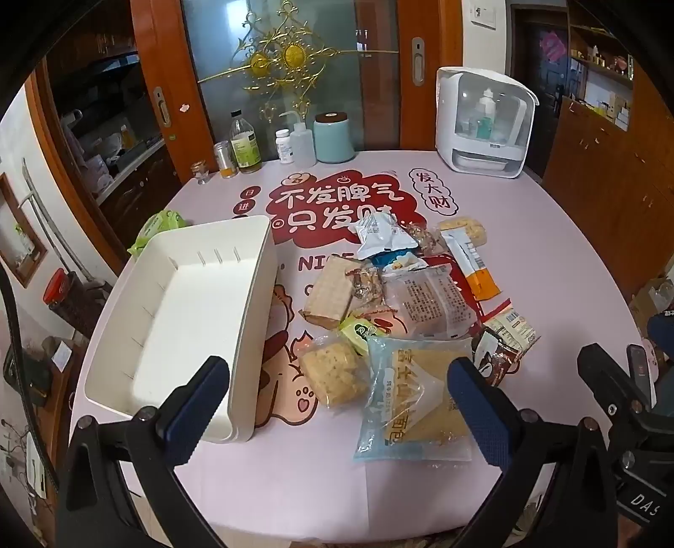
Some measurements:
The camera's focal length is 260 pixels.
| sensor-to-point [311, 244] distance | 45.6 cm |
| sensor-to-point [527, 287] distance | 35.2 cm |
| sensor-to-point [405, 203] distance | 52.3 cm |
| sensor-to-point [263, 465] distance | 22.3 cm |
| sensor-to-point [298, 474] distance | 21.5 cm |
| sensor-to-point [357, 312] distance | 33.5 cm |
